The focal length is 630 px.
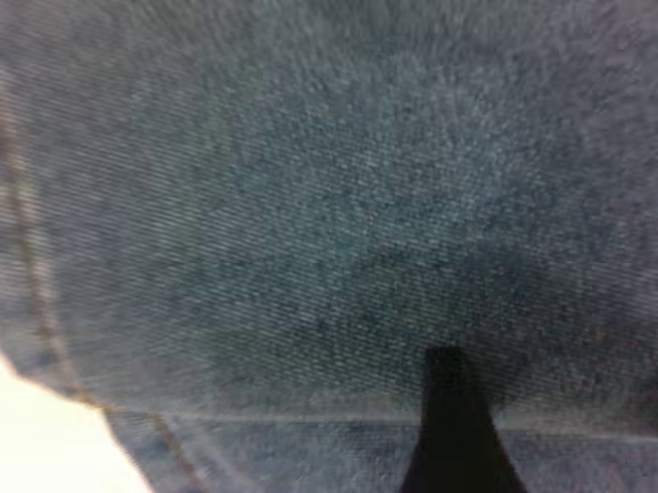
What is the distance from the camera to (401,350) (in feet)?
0.42

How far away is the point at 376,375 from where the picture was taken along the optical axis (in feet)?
0.43

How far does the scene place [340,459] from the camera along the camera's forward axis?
0.477ft
